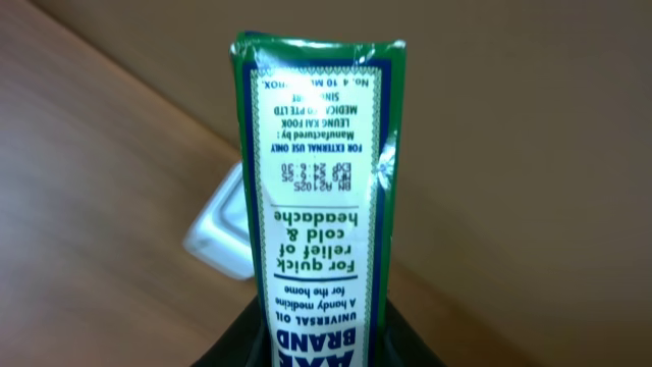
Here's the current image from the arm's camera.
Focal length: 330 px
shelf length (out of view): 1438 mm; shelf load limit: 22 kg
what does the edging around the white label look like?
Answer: it has a fine patterned trim inside a dark blue border, with green outside that.
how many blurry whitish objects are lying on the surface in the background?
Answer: just one
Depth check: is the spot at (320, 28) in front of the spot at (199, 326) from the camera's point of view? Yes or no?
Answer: Yes.
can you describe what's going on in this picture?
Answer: a narrow green, white and blue box of medicated oil is held up close to the camera, with its printing upside down. behind it there's a blurry brown wood-look surface with a small whitish object lying on it, next to a plain darker brown area. dark gripper fingers show at the bottom edge.
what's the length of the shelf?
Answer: 1438 mm
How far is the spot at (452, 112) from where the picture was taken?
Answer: 31.4 centimetres.
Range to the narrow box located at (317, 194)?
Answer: 6.5 centimetres.
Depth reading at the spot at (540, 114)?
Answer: 28.0 centimetres.
